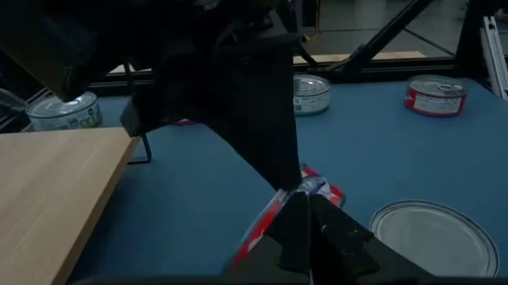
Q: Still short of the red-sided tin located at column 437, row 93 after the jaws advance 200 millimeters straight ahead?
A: Yes.
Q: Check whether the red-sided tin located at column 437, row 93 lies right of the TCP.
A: Yes.
